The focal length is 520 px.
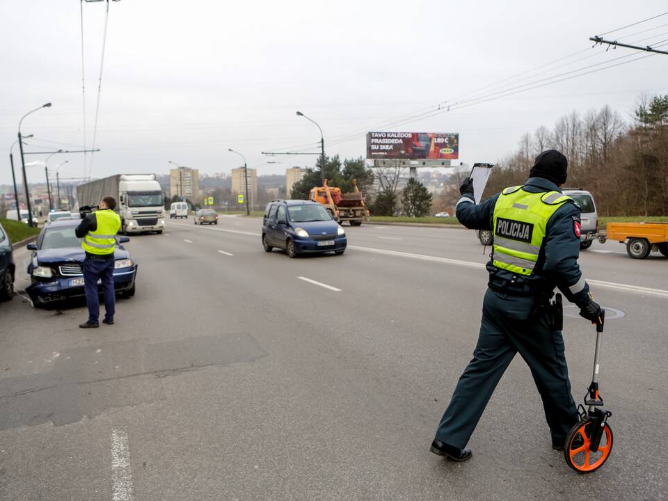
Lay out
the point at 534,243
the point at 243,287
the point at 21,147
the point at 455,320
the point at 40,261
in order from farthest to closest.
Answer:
the point at 21,147
the point at 243,287
the point at 40,261
the point at 455,320
the point at 534,243

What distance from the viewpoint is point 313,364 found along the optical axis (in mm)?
5277

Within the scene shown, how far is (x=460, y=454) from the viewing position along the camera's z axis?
3.27 meters

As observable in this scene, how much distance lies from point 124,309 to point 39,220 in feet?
254

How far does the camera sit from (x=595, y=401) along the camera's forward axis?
308cm

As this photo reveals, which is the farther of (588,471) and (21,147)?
(21,147)

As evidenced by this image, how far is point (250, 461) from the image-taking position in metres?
3.33

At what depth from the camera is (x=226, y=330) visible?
6794mm

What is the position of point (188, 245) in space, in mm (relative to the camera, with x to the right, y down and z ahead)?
(-6184, -221, 21754)

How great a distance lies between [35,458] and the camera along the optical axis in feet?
11.3

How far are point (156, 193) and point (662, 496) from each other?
99.0ft

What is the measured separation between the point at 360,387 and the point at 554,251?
2336mm

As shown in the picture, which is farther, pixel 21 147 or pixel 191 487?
pixel 21 147

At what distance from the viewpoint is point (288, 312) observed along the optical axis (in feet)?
25.6

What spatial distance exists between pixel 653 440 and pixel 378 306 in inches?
190

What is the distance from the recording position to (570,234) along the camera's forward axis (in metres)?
2.90

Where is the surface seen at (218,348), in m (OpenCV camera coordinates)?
(-1.35, 1.14, 5.99)

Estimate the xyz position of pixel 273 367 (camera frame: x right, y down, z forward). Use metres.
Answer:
(-0.62, 1.19, 5.21)

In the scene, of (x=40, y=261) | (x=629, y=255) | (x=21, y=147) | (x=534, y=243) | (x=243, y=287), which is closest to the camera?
(x=534, y=243)

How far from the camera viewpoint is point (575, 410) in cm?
323

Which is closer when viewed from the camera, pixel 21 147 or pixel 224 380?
pixel 224 380

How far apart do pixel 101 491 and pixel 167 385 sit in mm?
1770

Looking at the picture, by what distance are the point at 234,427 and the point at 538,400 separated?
2413 millimetres
